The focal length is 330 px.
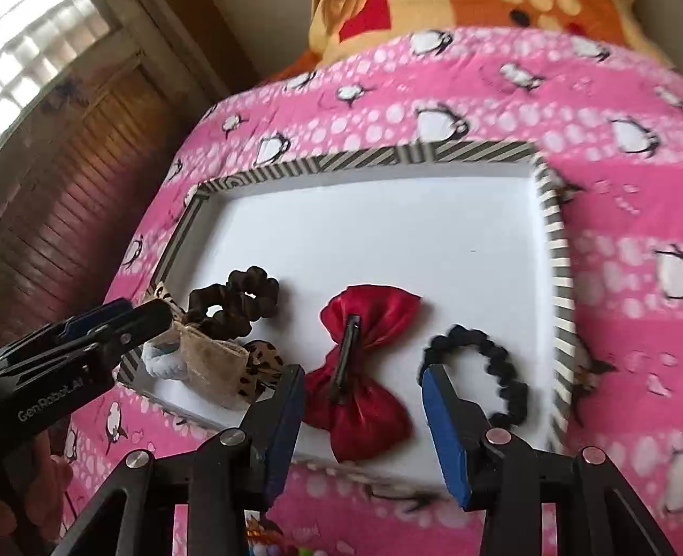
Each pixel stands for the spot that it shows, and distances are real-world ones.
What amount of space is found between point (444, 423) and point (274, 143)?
365 millimetres

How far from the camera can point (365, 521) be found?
155 mm

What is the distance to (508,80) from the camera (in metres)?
0.263

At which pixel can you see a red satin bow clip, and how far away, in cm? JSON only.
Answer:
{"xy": [356, 359], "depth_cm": 19.3}

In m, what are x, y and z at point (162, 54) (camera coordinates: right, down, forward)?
(-0.383, -0.473, 0.504)

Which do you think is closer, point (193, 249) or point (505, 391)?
point (505, 391)

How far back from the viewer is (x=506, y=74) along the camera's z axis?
266 mm

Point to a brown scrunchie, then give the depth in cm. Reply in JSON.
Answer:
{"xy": [238, 296], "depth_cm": 23.1}

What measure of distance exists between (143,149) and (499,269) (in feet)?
2.123

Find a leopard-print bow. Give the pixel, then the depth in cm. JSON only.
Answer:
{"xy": [217, 360], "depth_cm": 17.2}

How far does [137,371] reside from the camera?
0.848 ft

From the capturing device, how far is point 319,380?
0.640ft

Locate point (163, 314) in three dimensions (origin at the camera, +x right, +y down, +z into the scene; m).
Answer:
(-0.101, 0.020, 0.167)

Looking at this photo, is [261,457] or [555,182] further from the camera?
[555,182]

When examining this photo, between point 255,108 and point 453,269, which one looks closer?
point 453,269

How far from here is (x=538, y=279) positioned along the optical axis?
0.610ft

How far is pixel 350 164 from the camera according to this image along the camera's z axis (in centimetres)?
27.1

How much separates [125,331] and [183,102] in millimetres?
653

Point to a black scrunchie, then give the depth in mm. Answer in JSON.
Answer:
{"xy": [479, 366], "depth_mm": 174}

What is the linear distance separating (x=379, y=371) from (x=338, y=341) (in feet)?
0.107

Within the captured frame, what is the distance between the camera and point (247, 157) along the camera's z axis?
0.381m
